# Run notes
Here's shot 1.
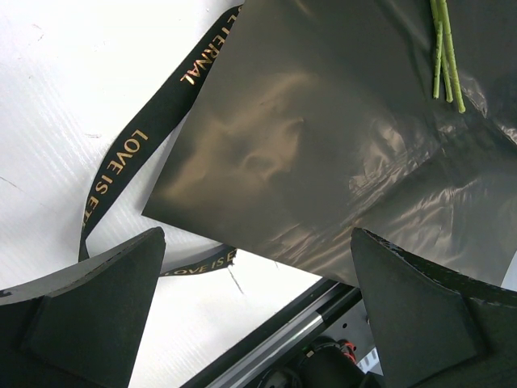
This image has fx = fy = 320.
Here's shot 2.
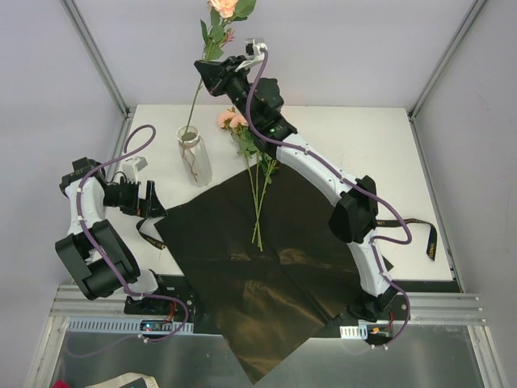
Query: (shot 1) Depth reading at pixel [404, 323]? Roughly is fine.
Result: 4 in.
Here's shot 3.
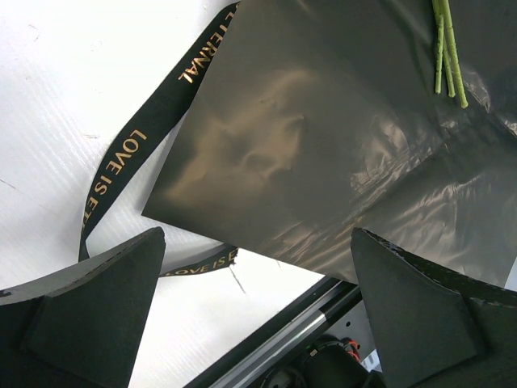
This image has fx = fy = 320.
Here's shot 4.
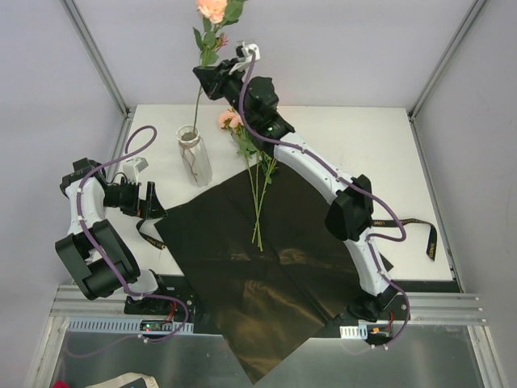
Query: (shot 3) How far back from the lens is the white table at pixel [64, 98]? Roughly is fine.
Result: 8 in.
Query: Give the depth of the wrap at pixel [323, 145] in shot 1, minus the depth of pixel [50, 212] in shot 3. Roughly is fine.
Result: 4 in.
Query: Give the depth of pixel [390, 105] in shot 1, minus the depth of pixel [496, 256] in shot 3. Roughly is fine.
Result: -5 in.
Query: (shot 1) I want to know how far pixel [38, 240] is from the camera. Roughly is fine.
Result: 8 in.
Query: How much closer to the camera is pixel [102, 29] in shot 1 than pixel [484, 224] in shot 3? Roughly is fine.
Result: 8 in.
